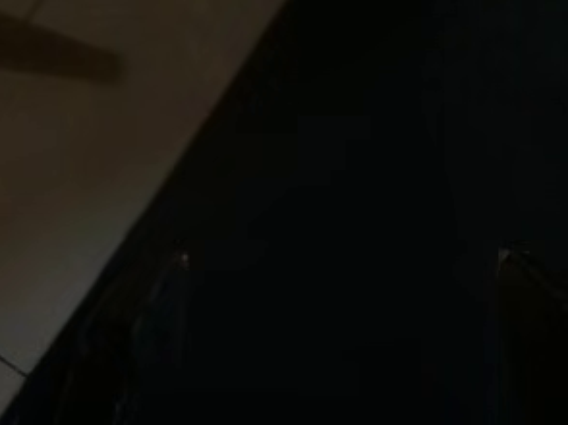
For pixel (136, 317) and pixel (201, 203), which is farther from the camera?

Pixel (201, 203).

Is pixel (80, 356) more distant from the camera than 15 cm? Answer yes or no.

No.

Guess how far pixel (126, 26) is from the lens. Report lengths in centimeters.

Approximately 70.7 cm.

